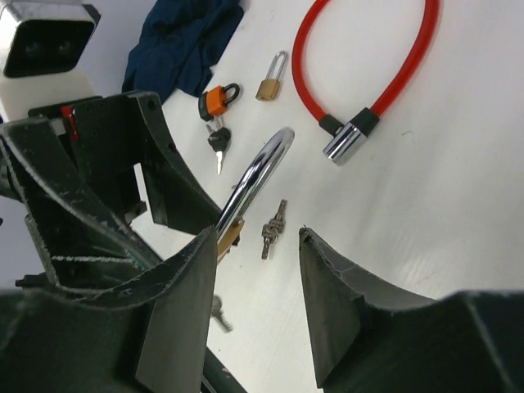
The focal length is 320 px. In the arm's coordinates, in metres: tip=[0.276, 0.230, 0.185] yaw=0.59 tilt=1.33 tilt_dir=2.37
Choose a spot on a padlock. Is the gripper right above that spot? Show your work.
Padlock: pixel (270, 86)
Going straight down, the gripper lands at: (387, 273)
Offset right in the image: about -0.110 m
Offset up in the image: about 0.248 m
Image right, in the arm's axes = (cos(yaw), sin(yaw)) = (cos(0.59), sin(0.59)) = (0.831, 0.556)
Image up, in the arm's axes = (-sin(yaw), cos(yaw)) = (-0.556, 0.831)
Move = offset right * image right + offset up * image up = -0.110 * (0.831, 0.556) + 0.248 * (-0.556, 0.831) = (-0.229, 0.145) m
New position = tip + move = (0.276, 0.230) + (-0.229, 0.145) = (0.047, 0.375) m
Length of the move = sqrt((-0.229)^2 + 0.145^2) = 0.271 m
Lined up (within 0.02 m)? 0.271 >= 0.02, so no
